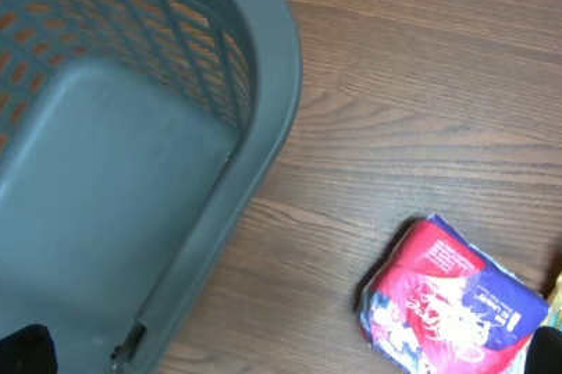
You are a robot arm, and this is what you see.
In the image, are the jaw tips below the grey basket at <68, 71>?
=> yes
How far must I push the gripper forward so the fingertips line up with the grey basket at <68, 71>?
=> 38.6 centimetres
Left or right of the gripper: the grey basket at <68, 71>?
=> left
